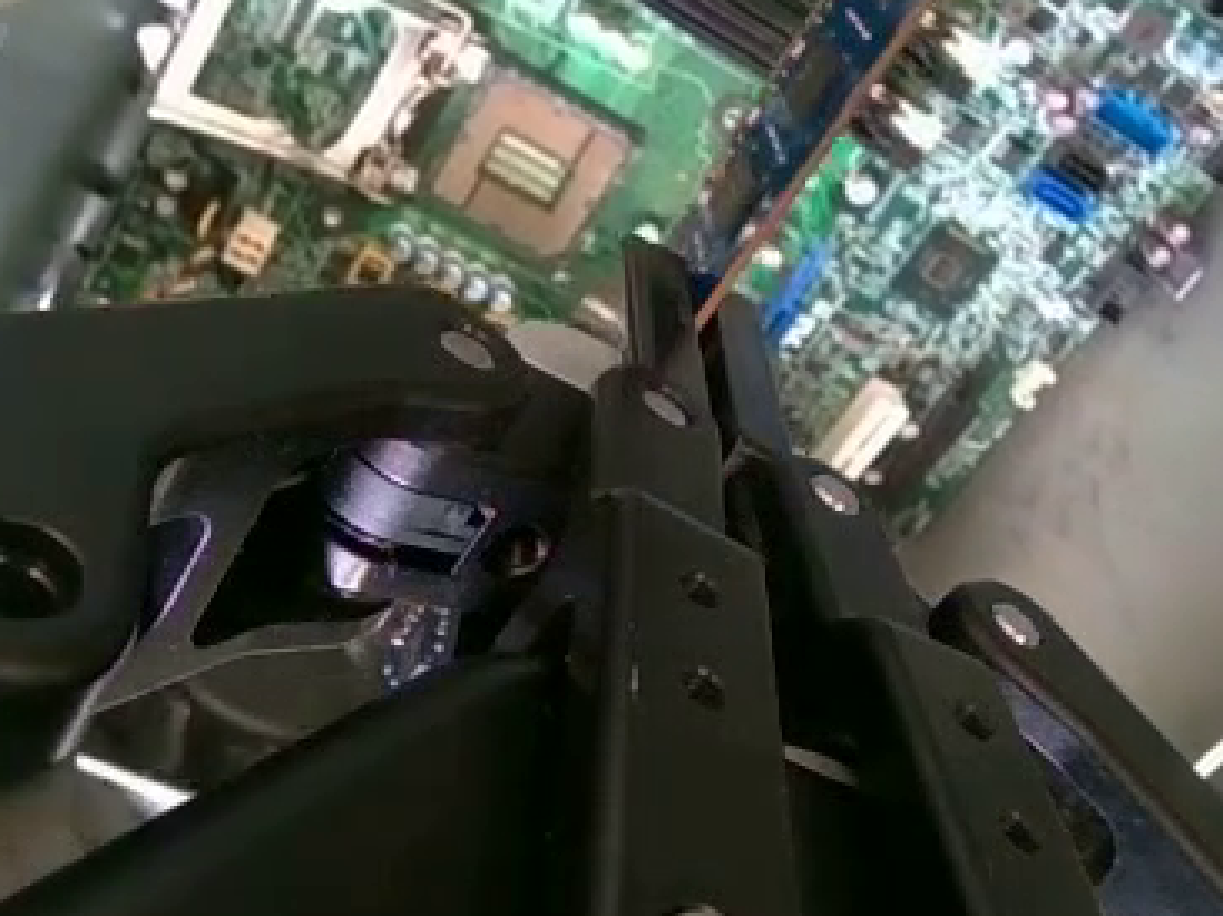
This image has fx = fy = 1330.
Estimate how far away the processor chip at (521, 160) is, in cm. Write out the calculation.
Physical span ~ 3.9 cm
Edges: (465, 127), (598, 205)
Span in pixels = sqrt((598 - 465)**2 + (205 - 127)**2) = 154 px
Distance = focal length * physical span / span in pixels = 1330 * 3.9 / 154 = 33.7 cm
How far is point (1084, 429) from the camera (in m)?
0.35
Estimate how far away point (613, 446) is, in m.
0.11
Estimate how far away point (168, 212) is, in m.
0.34
